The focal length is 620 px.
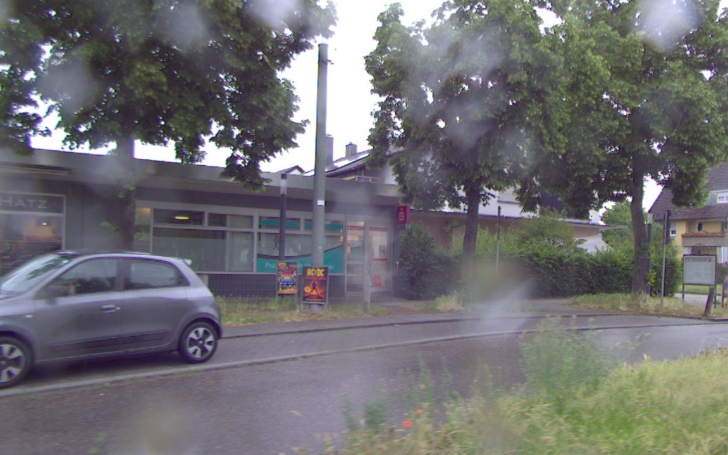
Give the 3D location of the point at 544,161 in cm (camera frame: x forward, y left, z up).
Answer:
(2077, -608, 215)

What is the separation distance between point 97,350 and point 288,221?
45.8 feet

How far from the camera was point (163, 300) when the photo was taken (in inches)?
337

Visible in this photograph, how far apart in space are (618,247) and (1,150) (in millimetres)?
24732

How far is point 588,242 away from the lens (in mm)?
31782

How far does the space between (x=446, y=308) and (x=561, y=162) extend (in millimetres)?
7124

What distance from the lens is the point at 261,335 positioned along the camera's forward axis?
11142 millimetres

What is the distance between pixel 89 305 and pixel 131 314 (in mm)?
592

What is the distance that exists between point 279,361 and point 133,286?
230 cm

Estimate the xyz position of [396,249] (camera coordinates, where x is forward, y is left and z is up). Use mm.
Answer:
(23504, -1230, -824)

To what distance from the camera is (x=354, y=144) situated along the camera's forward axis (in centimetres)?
4892

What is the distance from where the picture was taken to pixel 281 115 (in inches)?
653

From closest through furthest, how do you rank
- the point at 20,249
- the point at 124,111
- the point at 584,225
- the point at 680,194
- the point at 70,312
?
the point at 70,312 < the point at 124,111 < the point at 20,249 < the point at 680,194 < the point at 584,225

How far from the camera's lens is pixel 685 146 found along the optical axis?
22024mm

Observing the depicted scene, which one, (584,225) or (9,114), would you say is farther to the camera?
(584,225)

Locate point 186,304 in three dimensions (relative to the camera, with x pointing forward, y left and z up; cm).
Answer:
(877, 247, -104)

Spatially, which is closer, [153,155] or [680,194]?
[153,155]

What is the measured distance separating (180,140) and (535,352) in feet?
45.8

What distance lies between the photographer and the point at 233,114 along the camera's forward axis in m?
14.3

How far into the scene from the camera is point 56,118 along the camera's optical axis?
1293 centimetres

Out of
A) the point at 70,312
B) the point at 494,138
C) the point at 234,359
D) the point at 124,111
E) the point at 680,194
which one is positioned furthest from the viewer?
the point at 680,194

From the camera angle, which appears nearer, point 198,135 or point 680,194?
point 198,135

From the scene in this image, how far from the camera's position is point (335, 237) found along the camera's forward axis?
2267 cm
